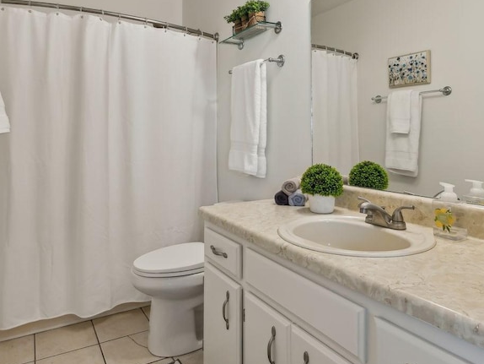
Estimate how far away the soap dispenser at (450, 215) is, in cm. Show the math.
Endpoints: (450, 183), (449, 239)
Physical size ≈ 17.7 cm
Size in pixels = √((450 − 449)² + (239 − 183)²) = 56 px
Focal length ≈ 360 px
Distance = focal length × physical size ÷ size in pixels = 360 × 17.7 ÷ 56 = 113.8 cm
